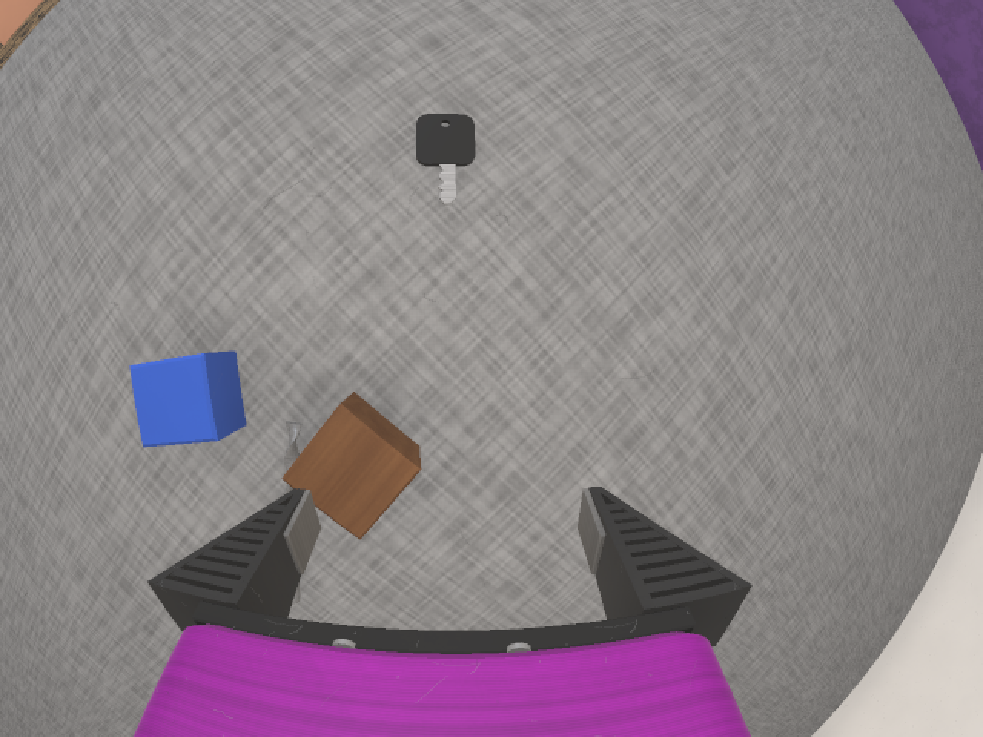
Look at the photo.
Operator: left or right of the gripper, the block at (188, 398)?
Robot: left
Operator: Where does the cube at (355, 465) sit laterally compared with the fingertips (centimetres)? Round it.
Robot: 3 centimetres left
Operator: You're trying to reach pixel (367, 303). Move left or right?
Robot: left
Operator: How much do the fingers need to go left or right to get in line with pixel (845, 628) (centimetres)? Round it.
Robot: 37 centimetres right
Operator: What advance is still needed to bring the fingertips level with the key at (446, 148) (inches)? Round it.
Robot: approx. 3 inches
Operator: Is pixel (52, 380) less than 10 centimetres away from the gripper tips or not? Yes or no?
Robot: no
